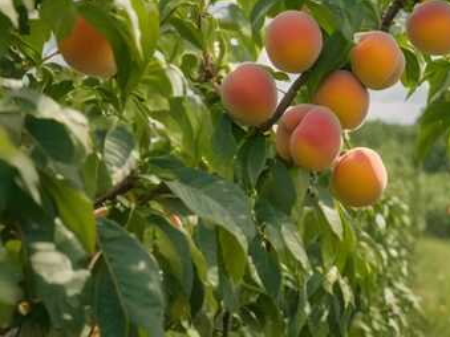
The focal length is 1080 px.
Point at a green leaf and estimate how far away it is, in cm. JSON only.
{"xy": [214, 201], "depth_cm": 112.5}
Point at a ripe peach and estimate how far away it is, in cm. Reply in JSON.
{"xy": [309, 137], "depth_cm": 130.0}
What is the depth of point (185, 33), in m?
1.390
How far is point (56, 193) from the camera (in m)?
1.023
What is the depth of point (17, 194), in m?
1.003
